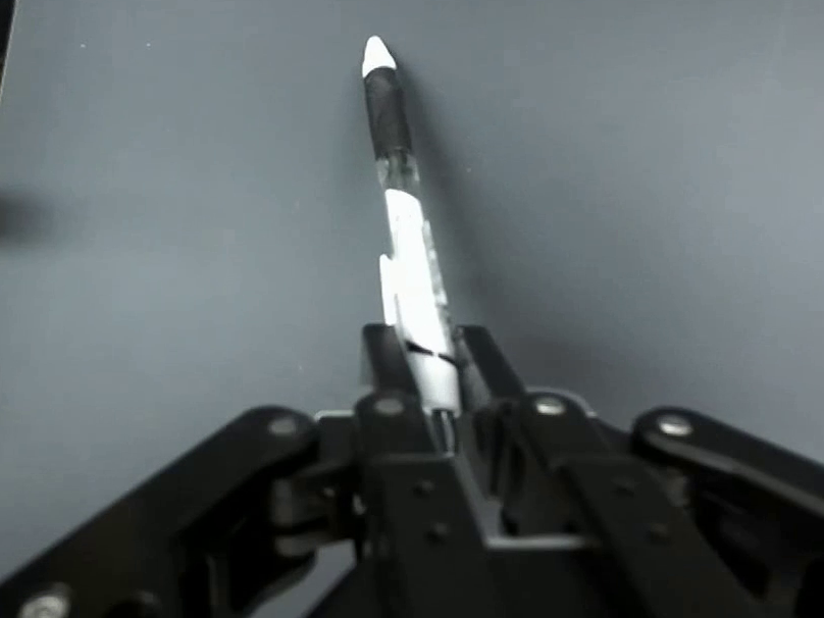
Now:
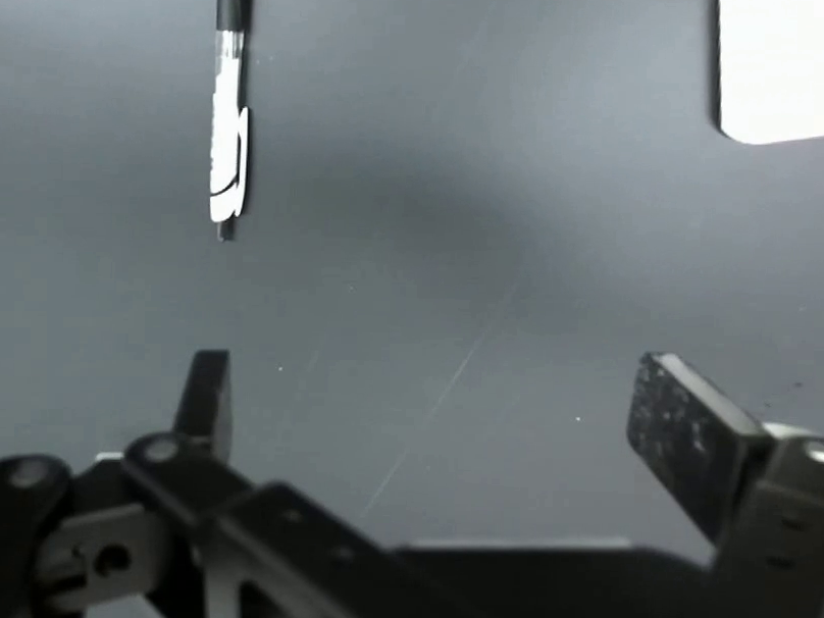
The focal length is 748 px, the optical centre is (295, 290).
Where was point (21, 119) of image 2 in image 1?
[158, 313]
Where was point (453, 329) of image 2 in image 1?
out of view
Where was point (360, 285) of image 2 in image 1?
hidden
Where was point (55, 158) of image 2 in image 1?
[205, 354]
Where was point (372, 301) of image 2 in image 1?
hidden
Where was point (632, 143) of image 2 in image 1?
out of view
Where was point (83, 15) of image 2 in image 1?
[227, 169]
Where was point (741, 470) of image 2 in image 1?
on the gripper
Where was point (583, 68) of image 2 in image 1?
out of view
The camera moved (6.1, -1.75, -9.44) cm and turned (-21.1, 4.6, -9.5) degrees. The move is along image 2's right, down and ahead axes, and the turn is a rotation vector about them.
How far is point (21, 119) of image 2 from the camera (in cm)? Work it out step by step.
Match in image 1: (158, 313)
Lens distortion: small
Without the rotation = (158, 313) rotated by (21.1, -4.6, 9.5) degrees = (105, -5)
Parallax in y = -5 - 119 = -124 px
Pixels from centre = -5 - 290 = -295 px
Depth = (focal length × move down - pixels from centre × move ahead) / parallax = (748 × (-1.75) - (-295) × (-9.44)) / (-124) = (-1309 - 2784.8) / (-124) = -4093.8 / (-124) = 33.0 cm
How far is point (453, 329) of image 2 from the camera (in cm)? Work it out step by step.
Match in image 1: out of view, so can't triangulate
Depth ≈ 31.9 cm
